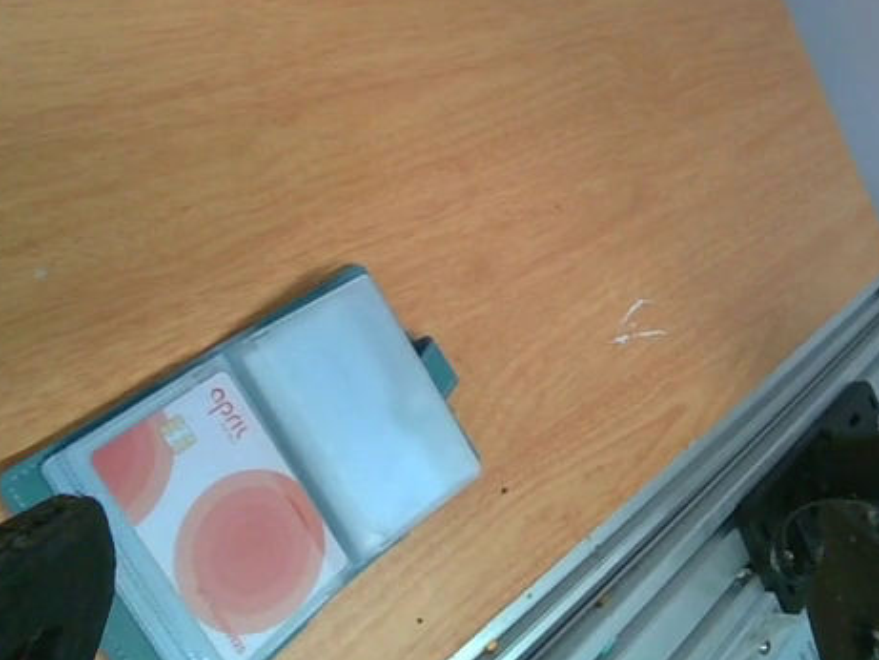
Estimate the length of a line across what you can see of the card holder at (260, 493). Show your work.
Actual size ≈ 9.7 cm
Opposite edges: (185, 369), (332, 594)
Apparent size = √((332 − 185)² + (594 − 369)²) = 269 px
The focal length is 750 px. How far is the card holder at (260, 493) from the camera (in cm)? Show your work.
Distance from the camera = focal length × actual size ÷ apparent size = 750 × 9.7 ÷ 269 = 27.0 cm
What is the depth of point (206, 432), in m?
0.258
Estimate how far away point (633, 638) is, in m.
0.366
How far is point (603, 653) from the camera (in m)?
0.351
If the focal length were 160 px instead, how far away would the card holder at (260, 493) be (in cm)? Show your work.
Distance from the camera = focal length × actual size ÷ apparent size = 160 × 9.7 ÷ 269 = 5.8 cm
